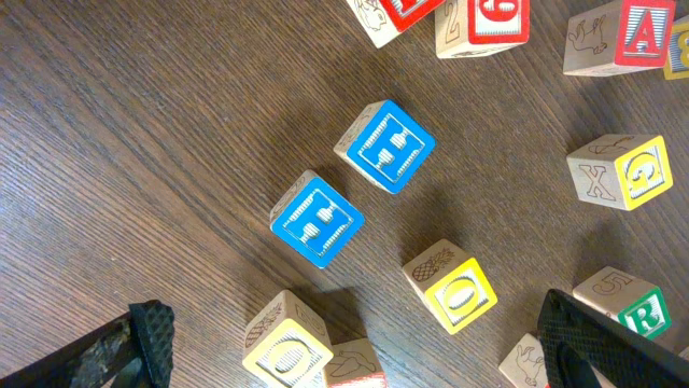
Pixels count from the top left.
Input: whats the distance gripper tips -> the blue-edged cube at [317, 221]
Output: 59 millimetres
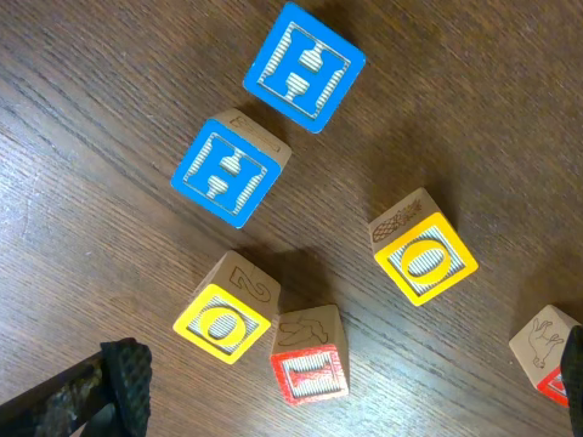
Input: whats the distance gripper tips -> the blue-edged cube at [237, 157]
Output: 77 millimetres
